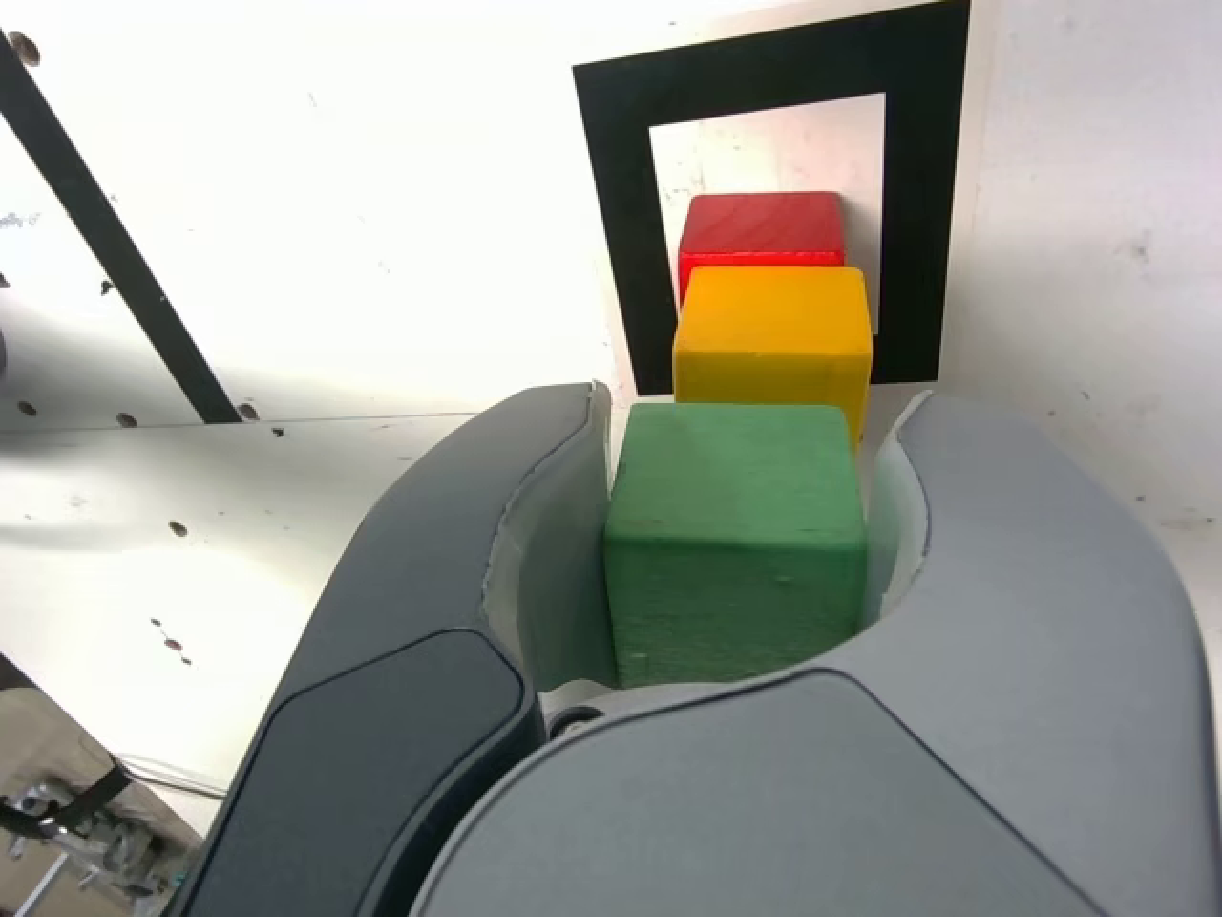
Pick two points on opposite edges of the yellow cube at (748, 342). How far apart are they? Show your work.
Real size ≈ 4.0 cm
Edges: (675, 334), (871, 357)
Size in the image = √((871 − 675)² + (357 − 334)²) = 197 px
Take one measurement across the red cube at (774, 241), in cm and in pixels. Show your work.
Real size ≈ 4.0 cm
Edges: (680, 249), (842, 237)
Size in the image = √((842 − 680)² + (249 − 237)²) = 162 px
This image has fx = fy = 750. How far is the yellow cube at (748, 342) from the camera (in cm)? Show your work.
Distance = focal length × real size ÷ size in the image = 750 × 4.0 ÷ 197 = 15.2 cm
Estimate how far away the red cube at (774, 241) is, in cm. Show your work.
Distance = focal length × real size ÷ size in the image = 750 × 4.0 ÷ 162 = 18.5 cm
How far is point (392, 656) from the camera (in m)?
0.073
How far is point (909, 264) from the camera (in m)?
0.212
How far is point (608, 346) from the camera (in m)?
0.250
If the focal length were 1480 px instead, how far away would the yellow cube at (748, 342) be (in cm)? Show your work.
Distance = focal length × real size ÷ size in the image = 1480 × 4.0 ÷ 197 = 30.1 cm
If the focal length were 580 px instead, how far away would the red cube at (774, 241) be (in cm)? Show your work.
Distance = focal length × real size ÷ size in the image = 580 × 4.0 ÷ 162 = 14.3 cm
